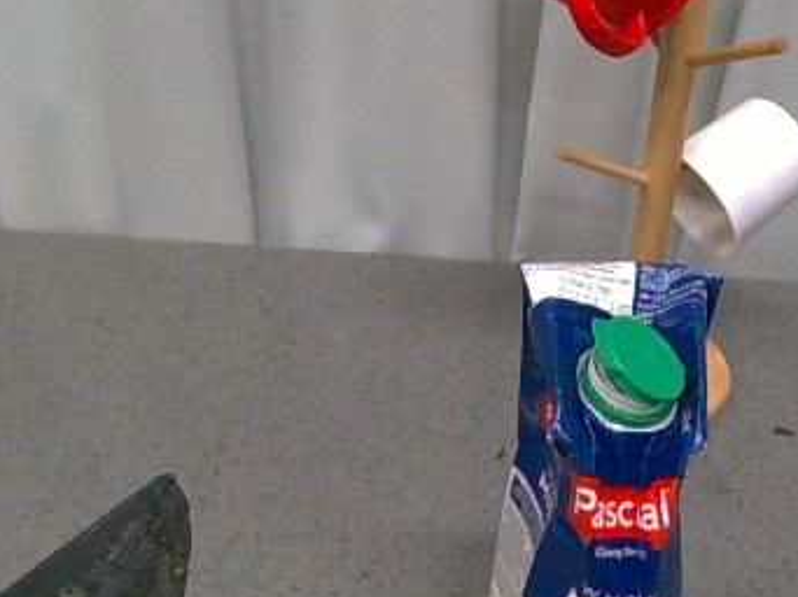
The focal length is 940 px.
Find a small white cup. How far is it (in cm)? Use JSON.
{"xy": [750, 162], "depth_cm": 51.2}
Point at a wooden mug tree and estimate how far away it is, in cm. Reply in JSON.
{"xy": [682, 57], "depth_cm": 47.5}
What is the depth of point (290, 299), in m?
0.66
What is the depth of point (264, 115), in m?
0.68
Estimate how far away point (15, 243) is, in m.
0.70
